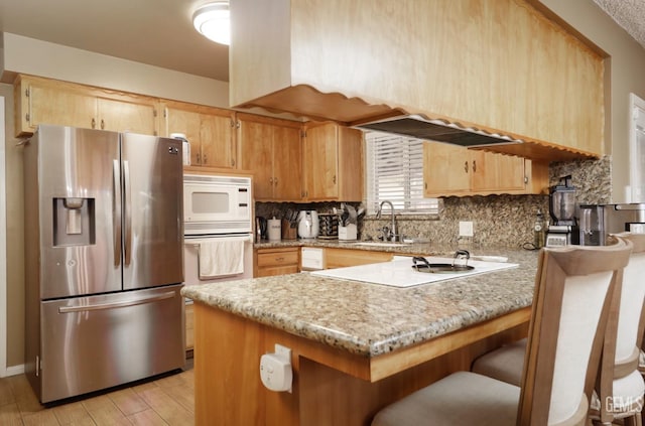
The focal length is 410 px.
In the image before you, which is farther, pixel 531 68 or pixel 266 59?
pixel 531 68

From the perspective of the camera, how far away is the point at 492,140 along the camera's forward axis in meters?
1.98

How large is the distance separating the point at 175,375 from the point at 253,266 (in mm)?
1123

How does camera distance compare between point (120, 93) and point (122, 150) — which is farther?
point (120, 93)

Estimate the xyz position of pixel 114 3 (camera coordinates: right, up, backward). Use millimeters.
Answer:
(-1317, 1327, -2596)

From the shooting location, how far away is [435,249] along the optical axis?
3064mm

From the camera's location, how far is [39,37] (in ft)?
10.0

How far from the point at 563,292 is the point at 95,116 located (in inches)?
139

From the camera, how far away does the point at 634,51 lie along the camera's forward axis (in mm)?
3100

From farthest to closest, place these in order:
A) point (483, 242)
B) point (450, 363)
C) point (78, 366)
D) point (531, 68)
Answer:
point (483, 242) > point (78, 366) > point (531, 68) > point (450, 363)

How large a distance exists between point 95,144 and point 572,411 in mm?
2943

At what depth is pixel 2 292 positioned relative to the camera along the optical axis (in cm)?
320

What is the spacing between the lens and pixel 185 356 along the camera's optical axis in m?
3.34

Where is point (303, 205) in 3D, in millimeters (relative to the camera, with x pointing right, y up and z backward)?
(-229, 87, -5039)

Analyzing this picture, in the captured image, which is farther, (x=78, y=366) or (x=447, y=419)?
(x=78, y=366)

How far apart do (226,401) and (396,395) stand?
54 centimetres

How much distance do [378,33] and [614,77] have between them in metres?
2.30

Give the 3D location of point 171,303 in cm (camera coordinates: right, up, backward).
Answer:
(-116, -70, -315)

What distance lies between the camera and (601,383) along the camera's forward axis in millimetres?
1145

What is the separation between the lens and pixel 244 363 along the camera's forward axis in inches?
47.9

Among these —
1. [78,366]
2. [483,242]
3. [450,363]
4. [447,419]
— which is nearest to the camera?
[447,419]

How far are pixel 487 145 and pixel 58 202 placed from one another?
2.67m

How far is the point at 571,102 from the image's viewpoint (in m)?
2.33
